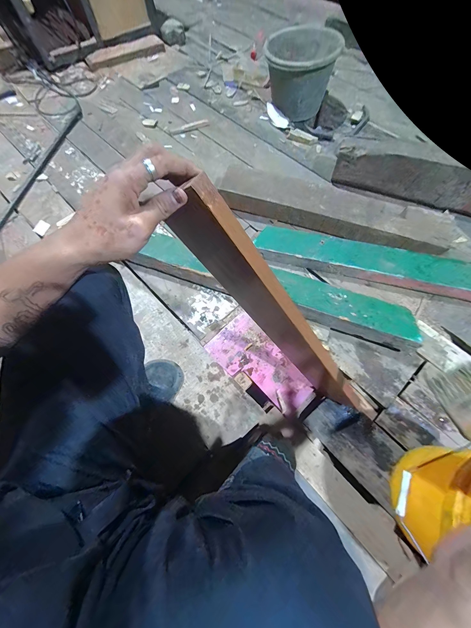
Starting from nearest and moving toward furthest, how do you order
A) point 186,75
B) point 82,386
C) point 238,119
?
point 82,386 → point 238,119 → point 186,75

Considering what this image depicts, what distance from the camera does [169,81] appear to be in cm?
114.7

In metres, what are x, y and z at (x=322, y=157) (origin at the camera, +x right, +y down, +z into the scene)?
(0.332, -0.599, 0.956)

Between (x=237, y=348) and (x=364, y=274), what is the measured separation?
43.9 cm

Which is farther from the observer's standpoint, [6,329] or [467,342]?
[467,342]

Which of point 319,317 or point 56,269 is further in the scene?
point 319,317

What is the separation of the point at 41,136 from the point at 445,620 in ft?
5.308

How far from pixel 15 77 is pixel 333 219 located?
161.6 centimetres

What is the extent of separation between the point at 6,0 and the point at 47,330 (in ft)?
5.618

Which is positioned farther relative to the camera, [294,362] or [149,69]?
[149,69]

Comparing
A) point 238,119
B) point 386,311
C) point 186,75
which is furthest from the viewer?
point 186,75

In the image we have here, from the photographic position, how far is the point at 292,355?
67.9 centimetres

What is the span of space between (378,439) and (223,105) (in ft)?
4.449

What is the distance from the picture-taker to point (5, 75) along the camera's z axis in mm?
1156

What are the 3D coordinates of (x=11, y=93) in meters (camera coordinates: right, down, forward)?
(-1.007, -0.991, 1.122)

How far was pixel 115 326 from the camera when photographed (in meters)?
0.325

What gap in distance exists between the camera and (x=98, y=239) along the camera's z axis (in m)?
0.232

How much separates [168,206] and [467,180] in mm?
941

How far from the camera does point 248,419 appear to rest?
619 millimetres

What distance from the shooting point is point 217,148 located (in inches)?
38.86

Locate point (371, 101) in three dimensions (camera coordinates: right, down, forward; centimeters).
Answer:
(57.1, -89.3, 104.7)

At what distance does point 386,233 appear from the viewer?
0.720m

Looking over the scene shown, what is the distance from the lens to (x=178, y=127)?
1.038 meters
